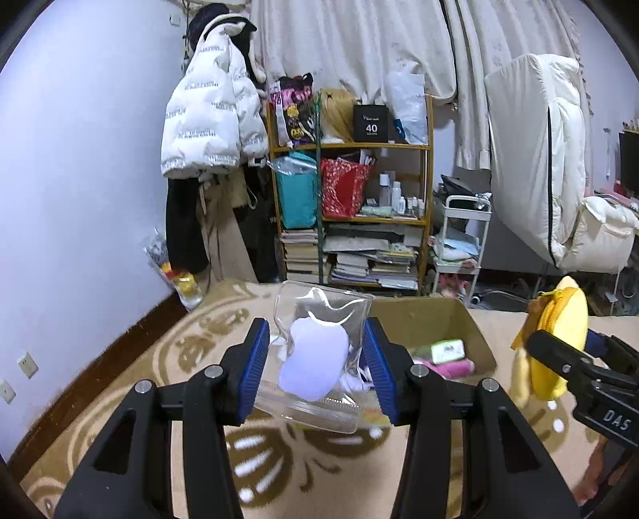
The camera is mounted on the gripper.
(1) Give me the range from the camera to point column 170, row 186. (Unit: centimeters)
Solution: approx. 89.7 cm
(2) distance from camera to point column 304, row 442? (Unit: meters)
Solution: approx. 0.251 m
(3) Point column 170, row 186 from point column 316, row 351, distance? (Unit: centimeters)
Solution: approx. 107.1 cm
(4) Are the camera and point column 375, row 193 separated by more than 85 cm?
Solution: yep
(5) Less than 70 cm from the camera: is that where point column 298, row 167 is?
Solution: nope
